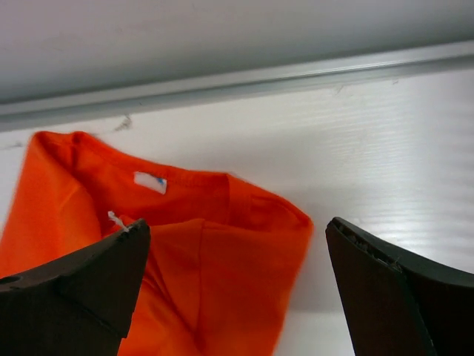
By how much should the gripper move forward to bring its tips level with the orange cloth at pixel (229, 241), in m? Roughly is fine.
About 0.02 m along the axis.
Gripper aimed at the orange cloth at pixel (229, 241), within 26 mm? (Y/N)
N
